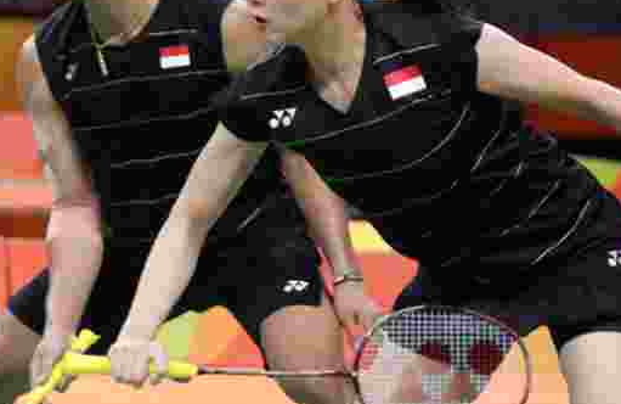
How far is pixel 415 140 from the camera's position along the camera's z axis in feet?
25.4

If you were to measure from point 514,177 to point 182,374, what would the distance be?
2.63 ft

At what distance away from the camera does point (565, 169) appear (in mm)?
8105

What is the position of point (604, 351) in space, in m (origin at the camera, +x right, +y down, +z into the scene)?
(0.55, 0.28, 7.71)

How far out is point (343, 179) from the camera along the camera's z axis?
309 inches

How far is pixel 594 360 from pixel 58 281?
2.04m

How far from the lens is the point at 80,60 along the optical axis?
374 inches

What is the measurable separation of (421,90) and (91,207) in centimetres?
201

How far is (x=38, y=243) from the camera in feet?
55.4

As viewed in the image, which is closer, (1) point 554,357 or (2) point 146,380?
(2) point 146,380

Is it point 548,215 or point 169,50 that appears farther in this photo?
point 169,50

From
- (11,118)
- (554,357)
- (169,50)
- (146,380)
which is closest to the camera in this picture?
(146,380)

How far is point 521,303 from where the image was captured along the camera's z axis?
795 centimetres

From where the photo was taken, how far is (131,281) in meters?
9.80

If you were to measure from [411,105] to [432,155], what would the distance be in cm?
11

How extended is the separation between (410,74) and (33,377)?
137 centimetres

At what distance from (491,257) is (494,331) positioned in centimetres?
20

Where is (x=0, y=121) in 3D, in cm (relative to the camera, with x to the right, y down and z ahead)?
(-240, -63, 3194)

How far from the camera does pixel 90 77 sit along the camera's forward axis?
947 centimetres

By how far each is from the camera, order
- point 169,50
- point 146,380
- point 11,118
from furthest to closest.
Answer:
1. point 11,118
2. point 169,50
3. point 146,380

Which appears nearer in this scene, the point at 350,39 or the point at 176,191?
the point at 350,39

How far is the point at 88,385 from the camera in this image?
651 inches

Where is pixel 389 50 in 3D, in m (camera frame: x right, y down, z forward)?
(0.15, -0.29, 7.80)
